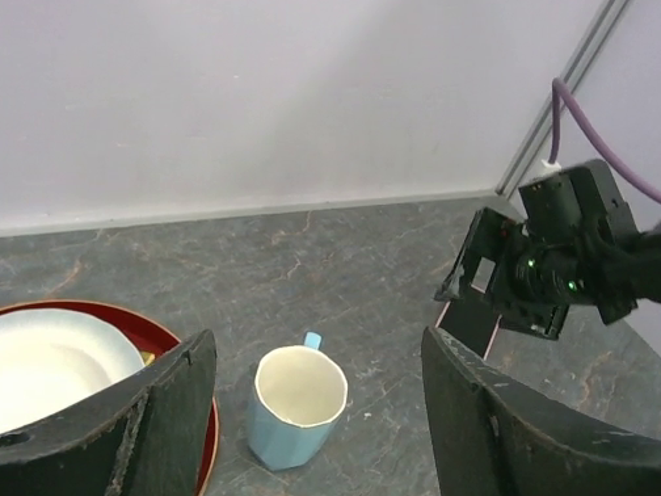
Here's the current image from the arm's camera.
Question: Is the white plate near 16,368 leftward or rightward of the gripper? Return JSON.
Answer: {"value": "left"}

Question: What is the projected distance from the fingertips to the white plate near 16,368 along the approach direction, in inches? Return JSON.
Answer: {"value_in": 5.7}

